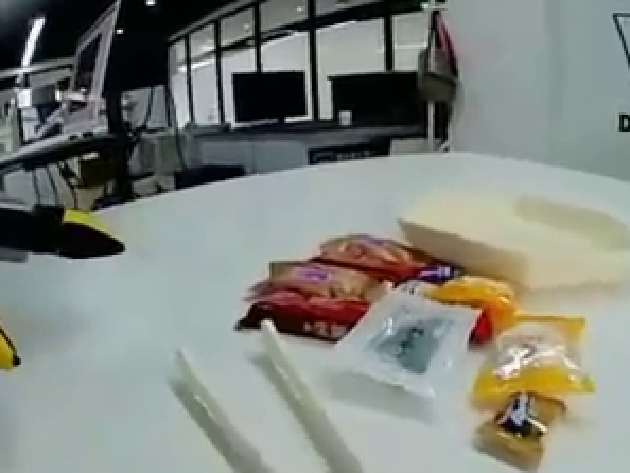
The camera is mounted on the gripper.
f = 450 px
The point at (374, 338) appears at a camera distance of 0.20 m.
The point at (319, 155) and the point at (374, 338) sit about 2.19 m from each other.
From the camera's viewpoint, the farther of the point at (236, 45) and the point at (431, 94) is the point at (236, 45).
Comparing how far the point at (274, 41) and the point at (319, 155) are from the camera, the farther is the point at (274, 41).
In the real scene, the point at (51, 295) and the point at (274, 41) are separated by 4.88 m, point to point.
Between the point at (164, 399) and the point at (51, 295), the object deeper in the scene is the point at (51, 295).
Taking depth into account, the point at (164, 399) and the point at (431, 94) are 2.69 m apart.
